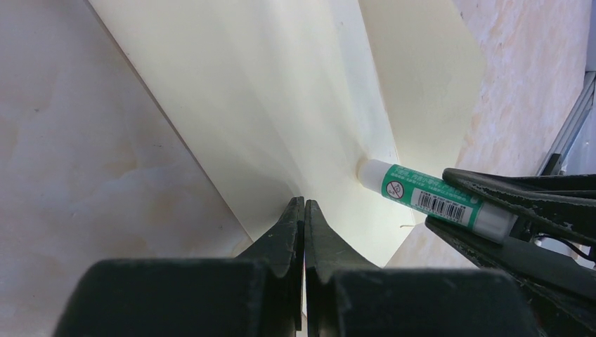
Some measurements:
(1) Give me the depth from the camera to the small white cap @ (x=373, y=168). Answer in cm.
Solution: Around 16.7cm
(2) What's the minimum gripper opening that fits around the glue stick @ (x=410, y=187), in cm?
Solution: Around 1.8cm
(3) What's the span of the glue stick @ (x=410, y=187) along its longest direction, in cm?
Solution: Around 7.8cm
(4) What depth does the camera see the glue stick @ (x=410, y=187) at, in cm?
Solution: Around 15.1cm
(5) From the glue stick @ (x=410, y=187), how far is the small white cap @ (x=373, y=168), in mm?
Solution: Around 24mm
